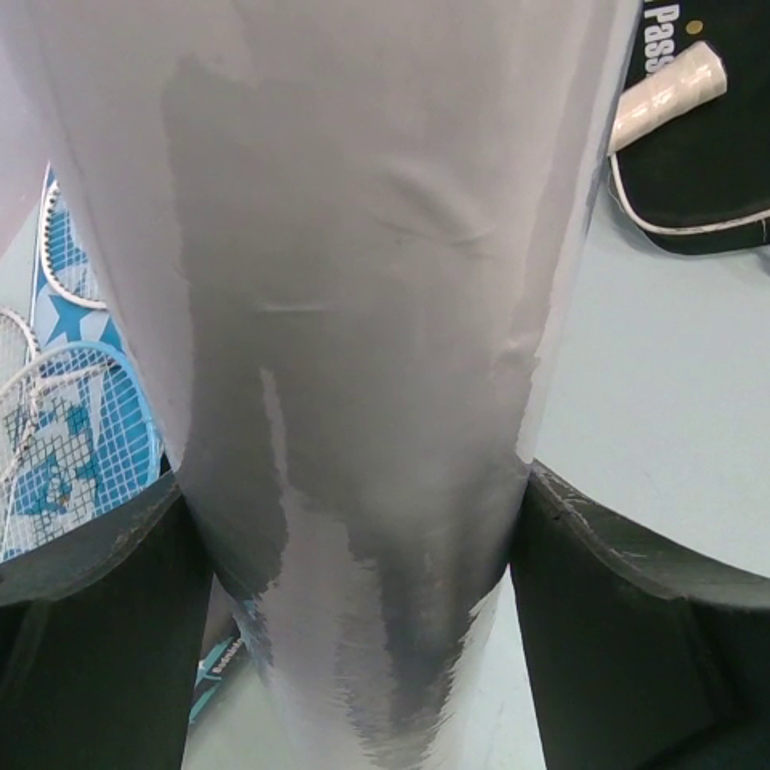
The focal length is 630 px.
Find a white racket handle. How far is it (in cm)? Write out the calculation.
Pixel: (692, 81)
Opposite edges: (649, 77), (671, 118)
Size in the image = sqrt((671 - 649)^2 + (118 - 77)^2) = 47 px
True size: about 2.5 cm
Depth = focal length * true size / size in the image = 630 * 2.5 / 47 = 33.5 cm
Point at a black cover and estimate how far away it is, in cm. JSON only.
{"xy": [748, 151], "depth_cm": 32.3}
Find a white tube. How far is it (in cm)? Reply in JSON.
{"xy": [331, 196], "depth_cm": 6.4}
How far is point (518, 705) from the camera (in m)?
0.336
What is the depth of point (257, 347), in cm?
7.6
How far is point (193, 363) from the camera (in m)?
0.081
